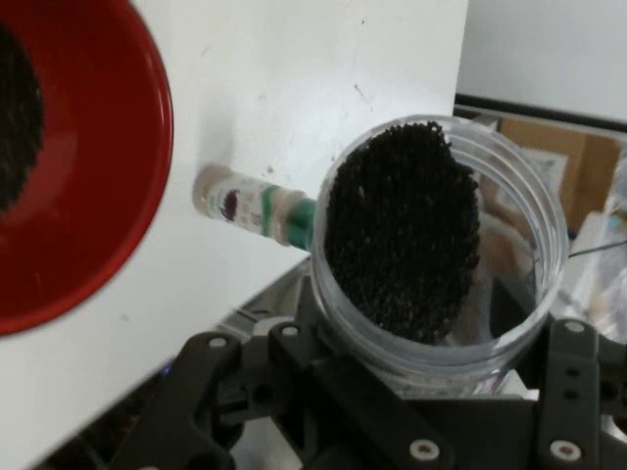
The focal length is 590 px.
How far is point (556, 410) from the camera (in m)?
0.107
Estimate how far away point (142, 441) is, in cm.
10.2
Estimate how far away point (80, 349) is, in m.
0.367
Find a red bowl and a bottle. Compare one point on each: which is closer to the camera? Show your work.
Red bowl: at (108, 176), depth ≈ 30.0 cm
Bottle: at (251, 207), depth ≈ 38.8 cm
Comparison: 30.0 < 38.8
Answer: red bowl
